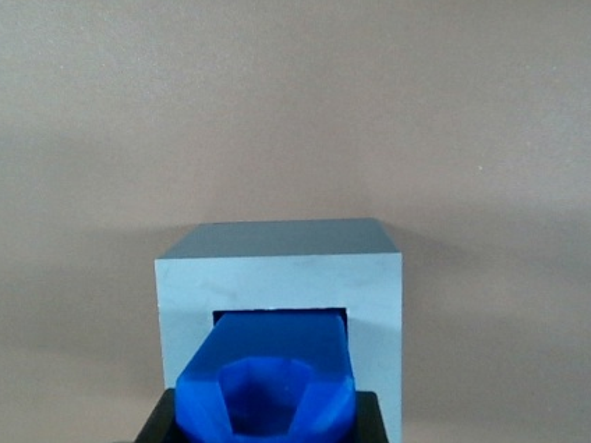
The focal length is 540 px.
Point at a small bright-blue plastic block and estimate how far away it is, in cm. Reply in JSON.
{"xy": [266, 389], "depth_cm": 14.8}
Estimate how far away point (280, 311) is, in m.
0.198
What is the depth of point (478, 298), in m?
0.279
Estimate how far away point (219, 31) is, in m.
0.255
